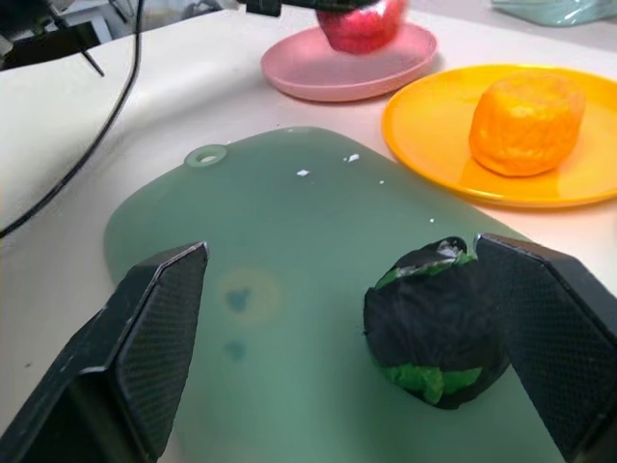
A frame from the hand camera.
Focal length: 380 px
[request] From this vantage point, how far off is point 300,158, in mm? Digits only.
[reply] 310
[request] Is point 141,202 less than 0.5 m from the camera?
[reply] Yes.
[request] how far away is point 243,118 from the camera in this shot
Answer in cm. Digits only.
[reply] 38.3
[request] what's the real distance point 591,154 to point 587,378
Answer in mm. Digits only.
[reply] 260
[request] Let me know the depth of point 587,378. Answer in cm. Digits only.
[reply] 6.1
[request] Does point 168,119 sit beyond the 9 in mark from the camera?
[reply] Yes.
